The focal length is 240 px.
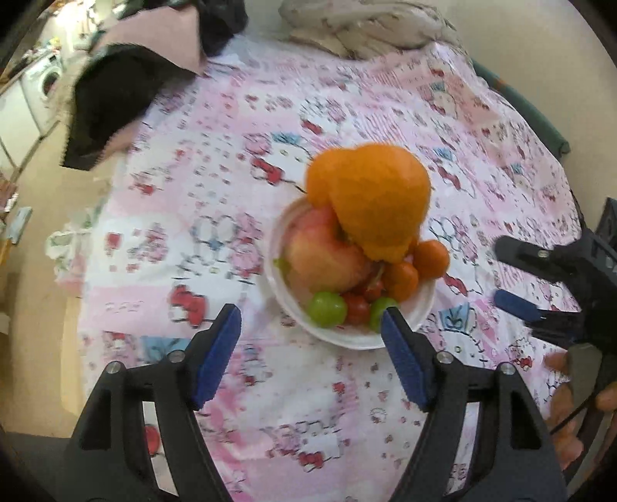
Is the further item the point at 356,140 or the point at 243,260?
the point at 356,140

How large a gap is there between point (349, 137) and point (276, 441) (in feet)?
1.508

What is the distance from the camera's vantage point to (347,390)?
0.646 feet

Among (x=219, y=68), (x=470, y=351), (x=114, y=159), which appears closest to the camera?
(x=470, y=351)

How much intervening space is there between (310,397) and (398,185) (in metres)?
0.193

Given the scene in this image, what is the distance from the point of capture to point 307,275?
0.684 ft

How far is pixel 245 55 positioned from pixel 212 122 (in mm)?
510

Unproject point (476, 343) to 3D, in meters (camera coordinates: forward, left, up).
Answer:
(0.238, -0.220, -0.127)

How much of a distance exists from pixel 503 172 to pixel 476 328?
1.627 ft

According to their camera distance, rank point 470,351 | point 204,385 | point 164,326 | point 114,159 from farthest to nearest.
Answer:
point 114,159 > point 470,351 > point 164,326 > point 204,385

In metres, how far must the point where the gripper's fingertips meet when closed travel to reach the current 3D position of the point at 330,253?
0.073

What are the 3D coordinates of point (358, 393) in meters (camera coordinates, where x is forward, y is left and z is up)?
(0.197, -0.047, -0.143)

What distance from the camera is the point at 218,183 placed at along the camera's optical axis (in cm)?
28.7

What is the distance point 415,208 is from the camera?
15.9cm

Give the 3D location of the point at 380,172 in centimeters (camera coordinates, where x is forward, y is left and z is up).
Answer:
(15.3, -4.8, 5.2)

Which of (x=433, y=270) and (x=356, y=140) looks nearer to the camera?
(x=433, y=270)

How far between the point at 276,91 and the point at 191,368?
0.520m

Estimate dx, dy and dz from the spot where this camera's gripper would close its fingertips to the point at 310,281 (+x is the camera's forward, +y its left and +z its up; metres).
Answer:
(0.080, -0.001, 0.005)

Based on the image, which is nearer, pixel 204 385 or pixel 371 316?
pixel 204 385

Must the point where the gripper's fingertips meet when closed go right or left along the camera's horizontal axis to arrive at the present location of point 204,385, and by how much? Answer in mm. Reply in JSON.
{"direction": "left", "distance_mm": 35}

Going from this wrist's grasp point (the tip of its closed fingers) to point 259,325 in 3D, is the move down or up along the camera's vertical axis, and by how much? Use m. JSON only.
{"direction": "down", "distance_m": 0.038}

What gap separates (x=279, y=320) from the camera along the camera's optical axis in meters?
0.221

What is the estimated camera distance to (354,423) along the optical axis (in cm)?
17.9

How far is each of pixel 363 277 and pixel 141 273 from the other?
0.762 feet

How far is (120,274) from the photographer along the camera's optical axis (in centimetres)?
20.3

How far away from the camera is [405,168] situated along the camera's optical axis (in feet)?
0.501

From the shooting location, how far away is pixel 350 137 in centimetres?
40.3
